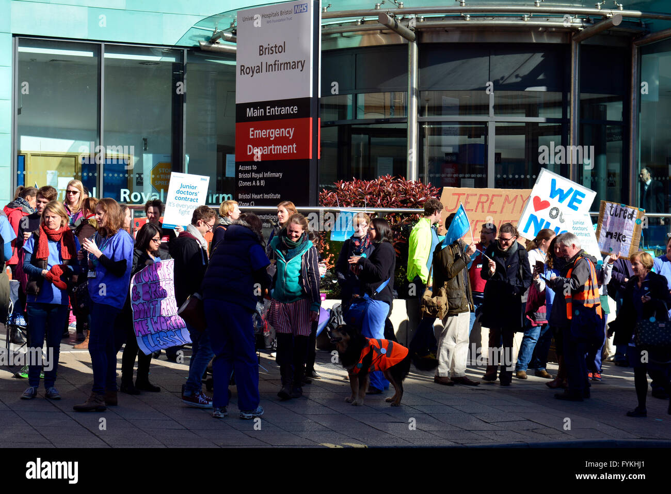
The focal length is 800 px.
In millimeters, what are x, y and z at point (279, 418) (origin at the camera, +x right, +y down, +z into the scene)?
(-510, 1557, 7258)

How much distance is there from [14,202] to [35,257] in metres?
2.43

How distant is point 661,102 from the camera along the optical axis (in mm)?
16578

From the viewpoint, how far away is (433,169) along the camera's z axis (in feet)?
52.9

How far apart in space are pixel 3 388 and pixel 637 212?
7614 millimetres

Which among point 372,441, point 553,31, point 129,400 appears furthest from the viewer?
point 553,31

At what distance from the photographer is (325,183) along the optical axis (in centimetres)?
1708

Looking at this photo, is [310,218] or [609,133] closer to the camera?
[310,218]

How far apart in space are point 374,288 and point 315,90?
3.53 metres

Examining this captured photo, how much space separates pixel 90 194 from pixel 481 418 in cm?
1127

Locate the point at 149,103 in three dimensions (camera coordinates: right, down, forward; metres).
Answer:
(-3.99, -3.09, 17.16)

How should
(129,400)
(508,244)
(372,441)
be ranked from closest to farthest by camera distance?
1. (372,441)
2. (129,400)
3. (508,244)

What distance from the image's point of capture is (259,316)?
29.1ft

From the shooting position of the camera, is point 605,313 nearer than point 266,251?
No

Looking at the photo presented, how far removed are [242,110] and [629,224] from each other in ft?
18.3

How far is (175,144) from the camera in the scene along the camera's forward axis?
17328 mm

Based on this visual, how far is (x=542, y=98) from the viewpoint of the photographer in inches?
637

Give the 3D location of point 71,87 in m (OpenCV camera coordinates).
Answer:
(-5.51, -3.34, 16.66)

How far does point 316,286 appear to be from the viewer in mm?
7969

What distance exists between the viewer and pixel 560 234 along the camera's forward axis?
879 cm

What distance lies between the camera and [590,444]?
6.76m

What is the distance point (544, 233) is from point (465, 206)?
208cm
